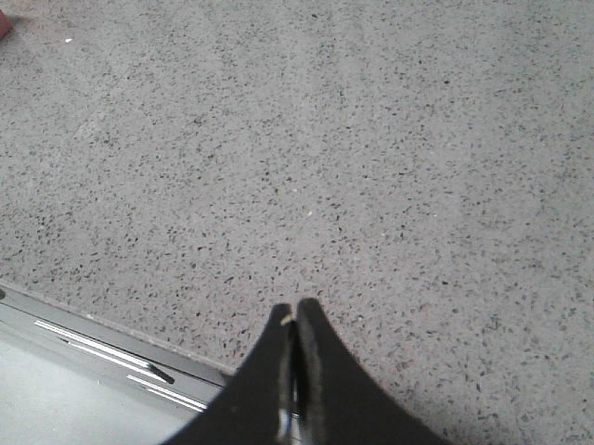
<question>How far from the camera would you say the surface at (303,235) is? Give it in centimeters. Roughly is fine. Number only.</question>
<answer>25</answer>
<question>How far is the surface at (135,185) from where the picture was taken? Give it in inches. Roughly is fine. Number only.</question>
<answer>11</answer>
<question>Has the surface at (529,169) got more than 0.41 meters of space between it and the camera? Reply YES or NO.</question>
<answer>NO.</answer>
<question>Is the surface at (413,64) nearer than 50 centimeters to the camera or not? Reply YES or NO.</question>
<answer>YES.</answer>
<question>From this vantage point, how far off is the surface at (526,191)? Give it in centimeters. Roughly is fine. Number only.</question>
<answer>25</answer>
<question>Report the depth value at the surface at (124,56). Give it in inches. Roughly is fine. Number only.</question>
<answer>15</answer>
